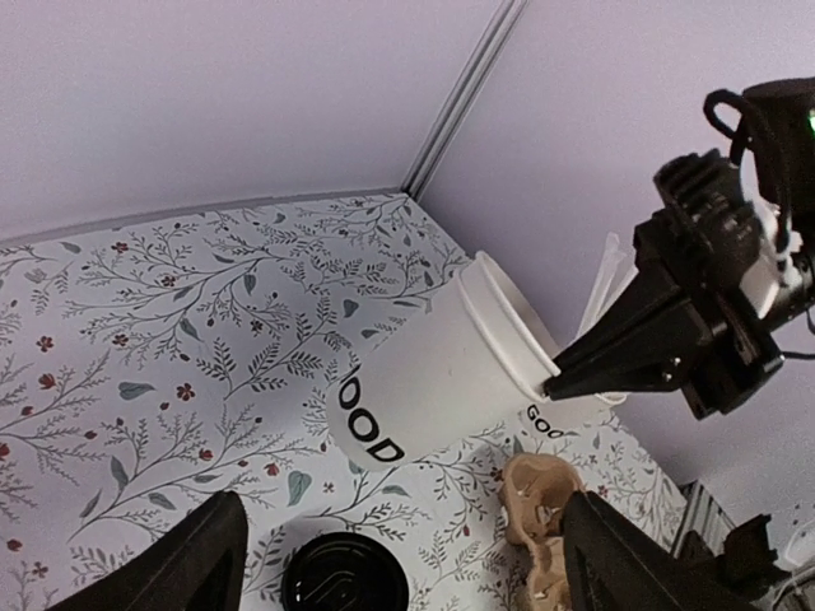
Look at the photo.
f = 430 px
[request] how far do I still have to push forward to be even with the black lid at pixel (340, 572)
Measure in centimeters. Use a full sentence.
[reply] Measured along the approach axis, the fingertips are short of the black lid at pixel (340, 572) by 9.9 centimeters.
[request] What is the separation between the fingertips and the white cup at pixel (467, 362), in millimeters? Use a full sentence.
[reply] Measured at the fingertips, my distance to the white cup at pixel (467, 362) is 110 millimeters.
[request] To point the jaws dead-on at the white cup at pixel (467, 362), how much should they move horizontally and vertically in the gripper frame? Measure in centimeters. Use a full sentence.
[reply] To line the gripper up with the white cup at pixel (467, 362) in its own frame, it should move 2.9 centimeters to the right and 2.4 centimeters down.
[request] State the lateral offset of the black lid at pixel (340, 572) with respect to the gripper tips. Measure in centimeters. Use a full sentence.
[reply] The arm's lateral step to align the jaws with the black lid at pixel (340, 572) is 4.7 centimeters to the left.
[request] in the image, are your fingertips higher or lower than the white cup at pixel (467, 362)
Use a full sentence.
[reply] The fingertips are lower in the image.
